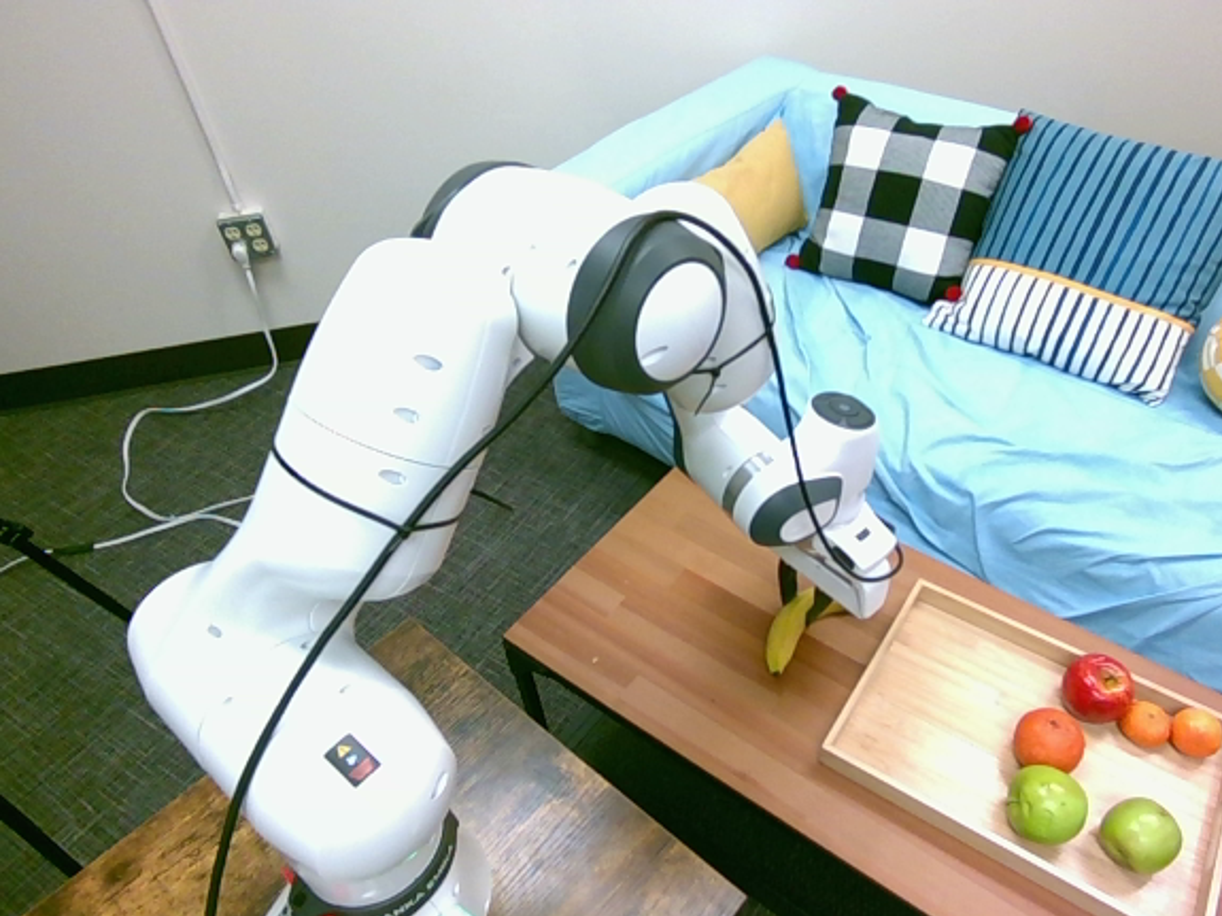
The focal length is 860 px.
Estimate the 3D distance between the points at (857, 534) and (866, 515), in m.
0.030
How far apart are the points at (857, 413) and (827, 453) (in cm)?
5.5
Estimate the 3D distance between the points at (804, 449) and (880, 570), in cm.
19.9
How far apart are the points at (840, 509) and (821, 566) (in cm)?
14.8
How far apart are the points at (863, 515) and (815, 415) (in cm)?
16.1
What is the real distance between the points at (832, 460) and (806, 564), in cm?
21.2
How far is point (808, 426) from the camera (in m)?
0.866
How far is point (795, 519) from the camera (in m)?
0.844
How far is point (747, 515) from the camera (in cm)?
86.3
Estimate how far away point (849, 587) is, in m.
0.994
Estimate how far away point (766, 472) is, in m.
0.855
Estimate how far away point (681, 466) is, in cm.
92.2
